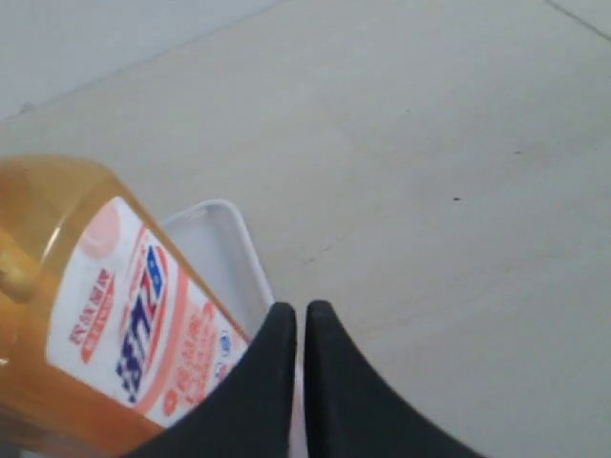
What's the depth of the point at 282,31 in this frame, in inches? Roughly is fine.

23 inches.

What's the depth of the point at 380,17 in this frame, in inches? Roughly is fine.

22 inches.

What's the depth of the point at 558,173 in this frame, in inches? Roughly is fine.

14 inches.

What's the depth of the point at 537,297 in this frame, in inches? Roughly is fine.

12 inches.

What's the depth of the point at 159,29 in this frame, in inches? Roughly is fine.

23 inches.

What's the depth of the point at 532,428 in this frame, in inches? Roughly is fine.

10 inches.

